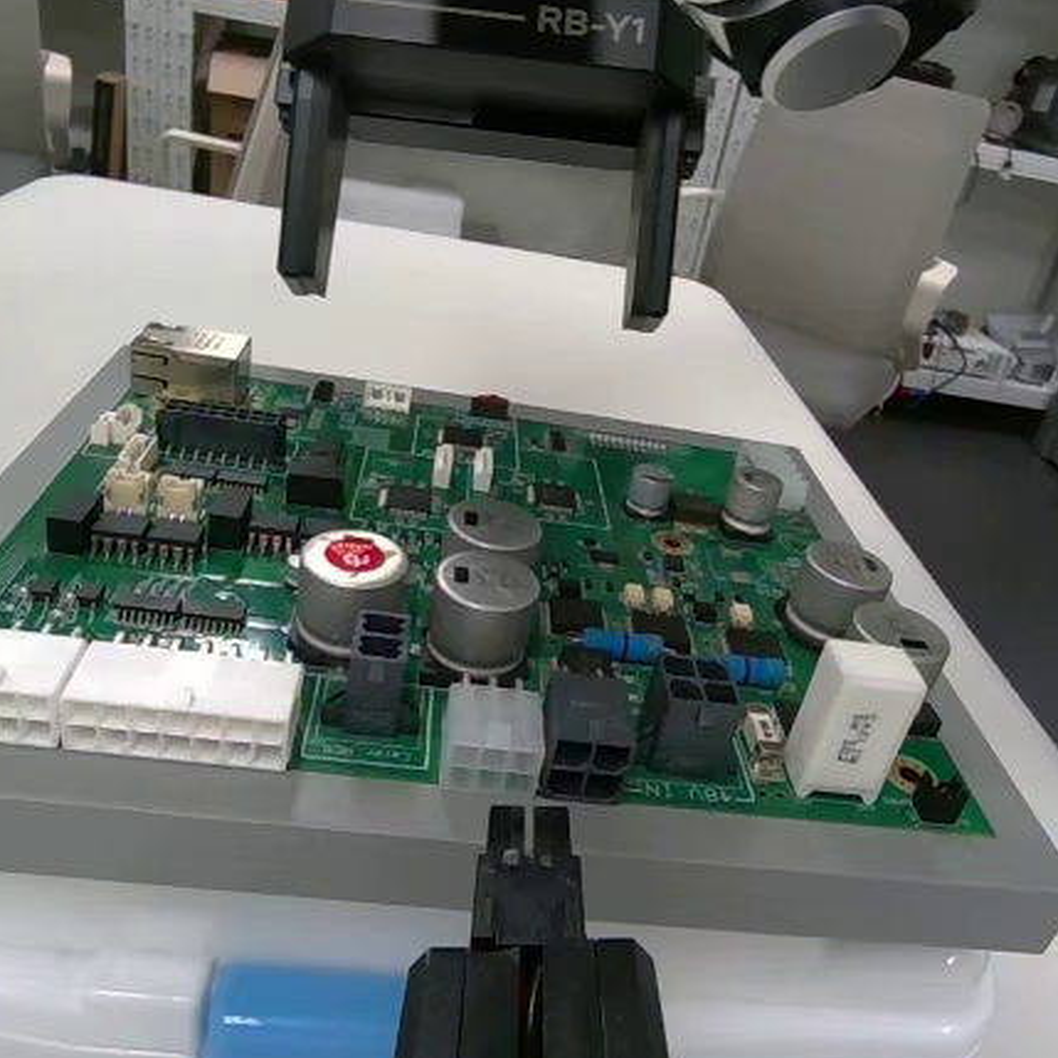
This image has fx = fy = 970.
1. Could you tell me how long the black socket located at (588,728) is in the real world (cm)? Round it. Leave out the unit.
2
